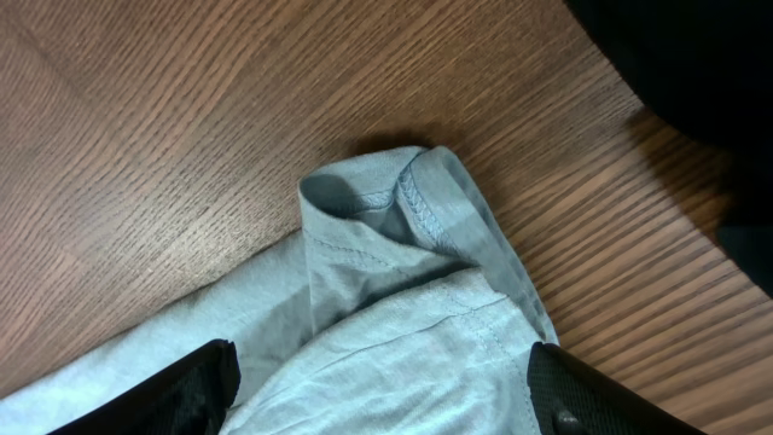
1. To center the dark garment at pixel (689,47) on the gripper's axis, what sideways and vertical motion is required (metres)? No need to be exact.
Right by 0.10 metres / up by 0.07 metres.
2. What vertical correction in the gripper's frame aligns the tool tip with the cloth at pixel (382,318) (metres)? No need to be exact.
Down by 0.04 metres.
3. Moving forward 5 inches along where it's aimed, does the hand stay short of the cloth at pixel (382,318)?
No.
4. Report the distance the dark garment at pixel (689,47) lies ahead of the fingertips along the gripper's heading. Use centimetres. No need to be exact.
Approximately 7 centimetres.
